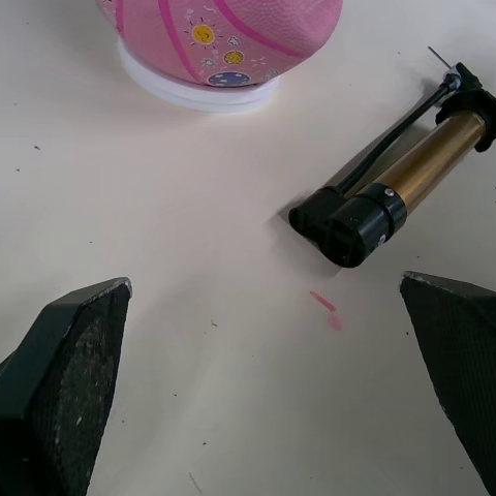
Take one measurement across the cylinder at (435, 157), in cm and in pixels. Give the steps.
Physical size ≈ 2.3 cm
Opposite edges: (421, 143), (448, 170)
Apparent size = √((448 − 421)² + (170 − 143)²) = 38 px
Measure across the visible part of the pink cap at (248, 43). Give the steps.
Physical size ≈ 11.1 cm
Opposite edges: (125, 43), (323, 43)
Apparent size = 323 − 125 = 198 px
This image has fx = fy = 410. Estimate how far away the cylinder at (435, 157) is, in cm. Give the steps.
Distance from the camera = focal length × physical size / apparent size = 410 × 2.3 / 38 = 24.8 cm
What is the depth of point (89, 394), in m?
0.072
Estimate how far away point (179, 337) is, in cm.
15.8
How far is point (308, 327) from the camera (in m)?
0.173
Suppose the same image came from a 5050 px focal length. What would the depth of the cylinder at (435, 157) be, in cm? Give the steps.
Distance from the camera = focal length × physical size / apparent size = 5050 × 2.3 / 38 = 305.7 cm
